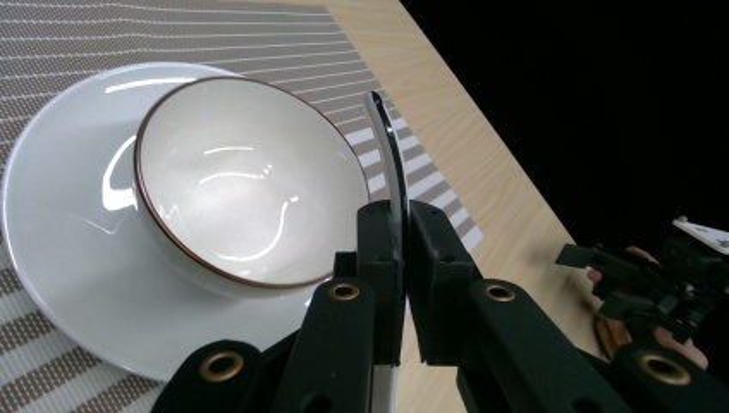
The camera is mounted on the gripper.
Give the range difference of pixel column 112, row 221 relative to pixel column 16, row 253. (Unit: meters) 0.038 metres farther.
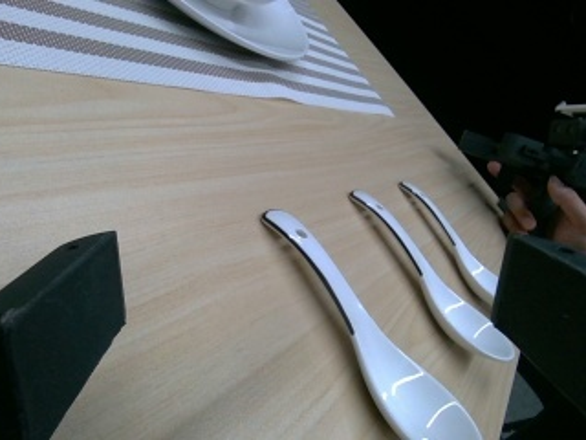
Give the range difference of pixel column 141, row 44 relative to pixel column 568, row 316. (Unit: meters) 0.135 metres farther.
